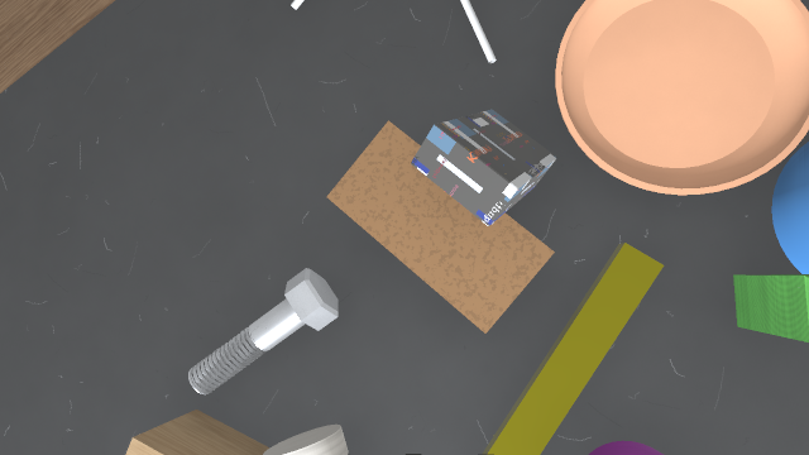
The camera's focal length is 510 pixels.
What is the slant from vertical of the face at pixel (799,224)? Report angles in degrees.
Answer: 2 deg
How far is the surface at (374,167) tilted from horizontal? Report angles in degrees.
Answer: 0 deg
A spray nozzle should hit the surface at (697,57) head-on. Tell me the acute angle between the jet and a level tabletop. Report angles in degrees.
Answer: 90 deg
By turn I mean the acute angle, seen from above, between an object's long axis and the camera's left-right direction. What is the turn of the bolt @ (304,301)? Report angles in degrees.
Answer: 35 deg
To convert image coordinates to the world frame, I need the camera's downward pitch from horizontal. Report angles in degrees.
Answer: 78 deg
